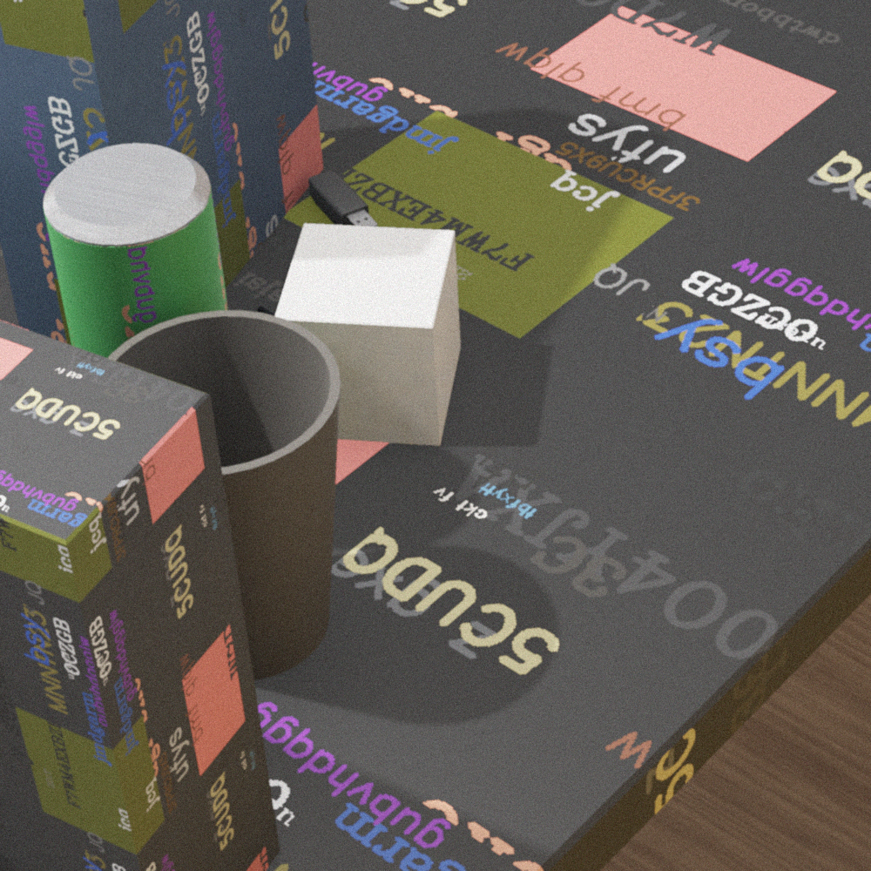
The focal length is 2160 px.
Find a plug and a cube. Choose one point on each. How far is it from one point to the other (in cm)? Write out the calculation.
Plug: pixel (339, 200), depth: about 88.2 cm
Cube: pixel (381, 324), depth: about 75.0 cm
Difference in the image plane: about 6.1 cm
Depth difference = 88.2 - 75.0 = 13.2 cm
Total distance = sqrt(difference in the image plane^2 + depth difference^2) = sqrt(6.1^2 + 13.2^2) = 14.5 cm
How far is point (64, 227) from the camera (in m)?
0.67
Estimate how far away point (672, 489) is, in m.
0.76
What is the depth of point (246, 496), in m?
0.64
